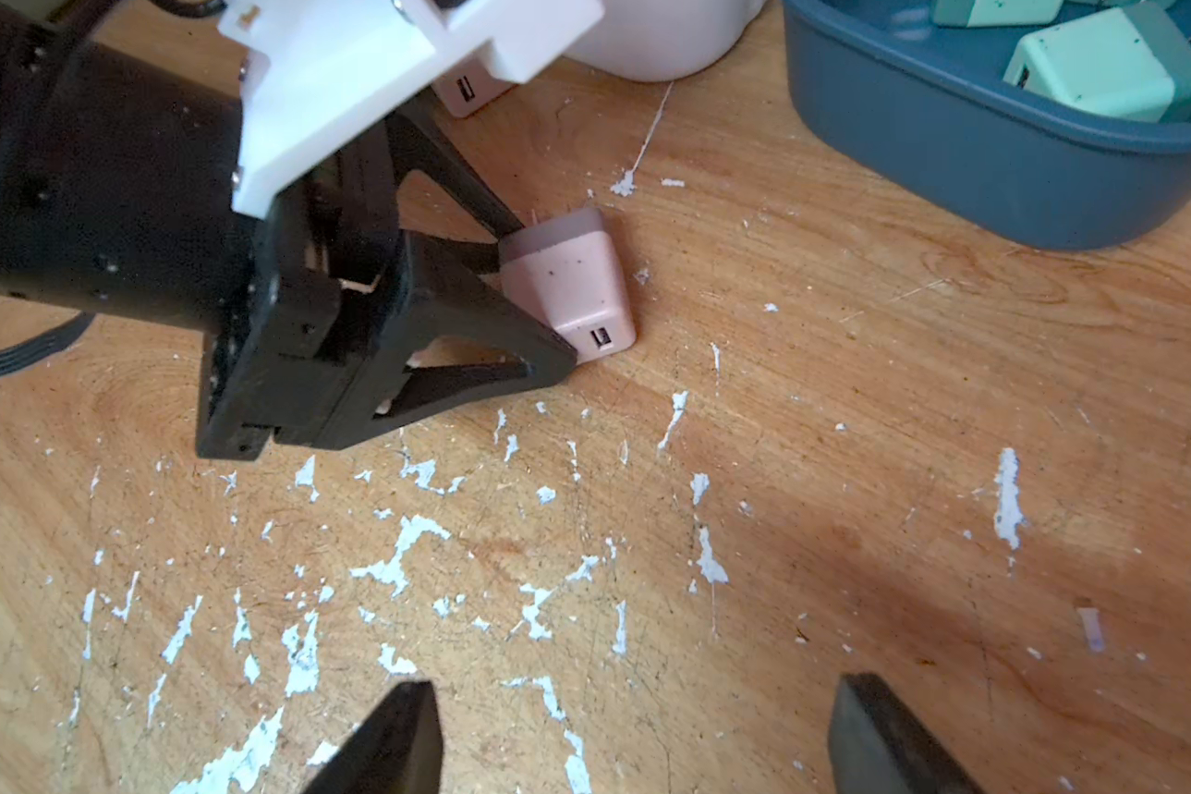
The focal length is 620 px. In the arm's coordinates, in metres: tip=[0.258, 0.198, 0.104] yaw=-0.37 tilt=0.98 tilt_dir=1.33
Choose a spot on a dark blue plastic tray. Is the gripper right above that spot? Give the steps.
Dark blue plastic tray: pixel (1044, 172)
Going straight down, the gripper lands at: (694, 717)
Offset right in the picture: about 0.109 m
Offset up in the picture: about 0.128 m
Picture right, in the arm's axes = (cos(yaw), sin(yaw)) = (cos(-0.37), sin(-0.37)) = (0.932, -0.362)
Picture up, in the arm's axes = (-sin(yaw), cos(yaw)) = (0.362, 0.932)
Move = offset right * picture right + offset up * picture up = 0.109 * (0.932, -0.362) + 0.128 * (0.362, 0.932) = (0.148, 0.080) m
Goal = tip + move = (0.258, 0.198) + (0.148, 0.080) = (0.406, 0.278) m
Length of the move = sqrt(0.148^2 + 0.080^2) = 0.168 m
Lined up (within 0.02 m)? 0.168 >= 0.02, so no
